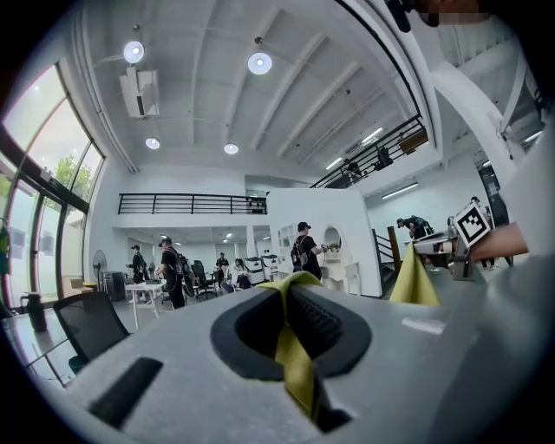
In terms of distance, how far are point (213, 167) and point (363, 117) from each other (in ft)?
22.621

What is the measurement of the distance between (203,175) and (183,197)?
118.4cm

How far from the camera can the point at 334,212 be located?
8.680 ft

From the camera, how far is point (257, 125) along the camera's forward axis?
4.706 meters

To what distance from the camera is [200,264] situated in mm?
3227

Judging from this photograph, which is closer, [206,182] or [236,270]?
[236,270]

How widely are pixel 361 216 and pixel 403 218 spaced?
2.854m

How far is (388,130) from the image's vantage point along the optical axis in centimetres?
465.7

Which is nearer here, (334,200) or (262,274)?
(334,200)

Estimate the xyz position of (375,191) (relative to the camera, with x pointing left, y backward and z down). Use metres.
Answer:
(-2.673, -3.278, -0.817)

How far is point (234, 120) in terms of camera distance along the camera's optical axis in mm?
4271

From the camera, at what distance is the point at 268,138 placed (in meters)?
5.456

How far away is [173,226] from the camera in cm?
364.8

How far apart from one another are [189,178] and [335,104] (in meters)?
6.398

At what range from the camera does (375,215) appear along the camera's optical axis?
421.3cm

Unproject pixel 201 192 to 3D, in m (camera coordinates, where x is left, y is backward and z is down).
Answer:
(3.080, -4.526, -1.057)
